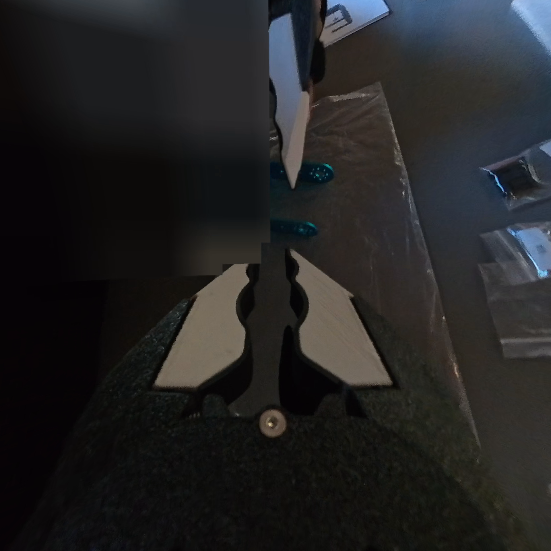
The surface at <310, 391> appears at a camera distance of 7.3 centimeters.
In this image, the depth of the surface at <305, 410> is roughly 16.6 centimeters.
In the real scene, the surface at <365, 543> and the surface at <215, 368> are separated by 4.7 centimeters, point to point.
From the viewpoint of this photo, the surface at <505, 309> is 14.7 centimeters away.
